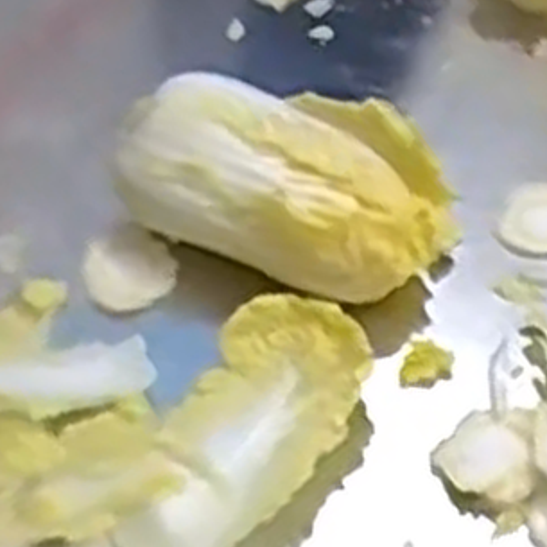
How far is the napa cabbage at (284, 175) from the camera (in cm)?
61.7
